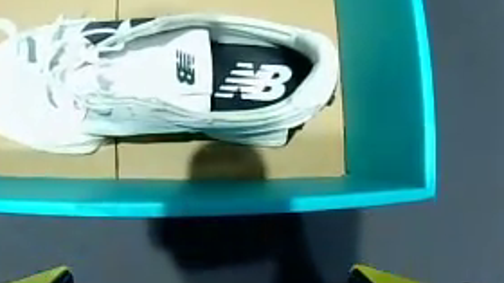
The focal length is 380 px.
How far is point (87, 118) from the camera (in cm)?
25.4
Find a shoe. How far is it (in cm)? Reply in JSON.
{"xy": [65, 87], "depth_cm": 24.3}
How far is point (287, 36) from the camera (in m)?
0.249
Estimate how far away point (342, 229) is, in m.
0.349
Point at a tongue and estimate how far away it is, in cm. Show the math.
Position in the image: (164, 65)
Endpoints: (101, 70), (211, 70)
Size in pixels = 211 - 101 = 110 px
Physical size: about 7.2 cm
Distance from the camera = focal length * physical size / size in pixels = 380 * 7.2 / 110 = 24.9 cm
